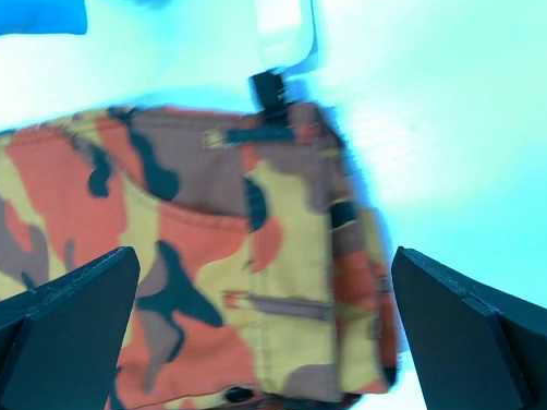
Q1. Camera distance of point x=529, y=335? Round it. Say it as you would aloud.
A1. Seven centimetres

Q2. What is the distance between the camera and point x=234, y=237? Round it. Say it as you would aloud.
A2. Twenty-seven centimetres

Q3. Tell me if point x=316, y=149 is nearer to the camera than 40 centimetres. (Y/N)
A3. Y

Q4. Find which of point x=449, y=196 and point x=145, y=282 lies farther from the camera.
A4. Point x=145, y=282

